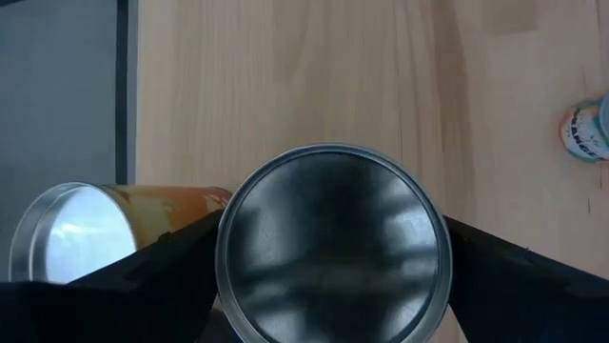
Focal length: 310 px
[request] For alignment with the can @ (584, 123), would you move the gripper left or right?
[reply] Right.
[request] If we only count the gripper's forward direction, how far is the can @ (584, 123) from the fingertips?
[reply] ~15.4 centimetres.
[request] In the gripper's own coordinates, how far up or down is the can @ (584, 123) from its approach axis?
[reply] Up 0.9 centimetres.
